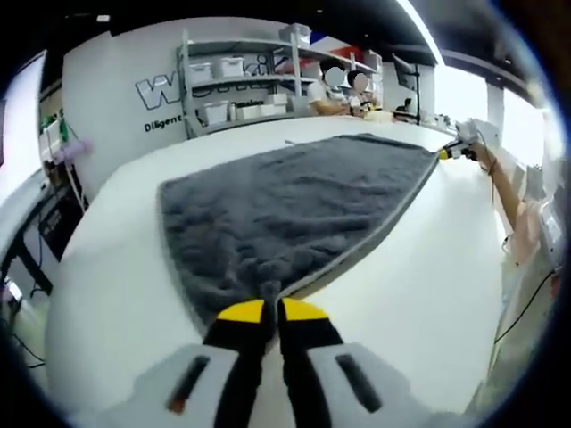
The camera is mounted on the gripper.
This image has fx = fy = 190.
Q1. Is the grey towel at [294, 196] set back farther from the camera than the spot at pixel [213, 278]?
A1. yes

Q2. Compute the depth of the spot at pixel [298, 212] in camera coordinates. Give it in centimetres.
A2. 20.3 cm

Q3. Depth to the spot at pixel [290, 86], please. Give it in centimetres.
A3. 269.9 cm

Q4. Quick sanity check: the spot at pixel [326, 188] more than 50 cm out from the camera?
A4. no

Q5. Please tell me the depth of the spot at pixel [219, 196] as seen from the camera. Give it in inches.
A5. 9.7 in

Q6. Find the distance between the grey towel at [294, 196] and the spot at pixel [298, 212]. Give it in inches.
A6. 1.4 in

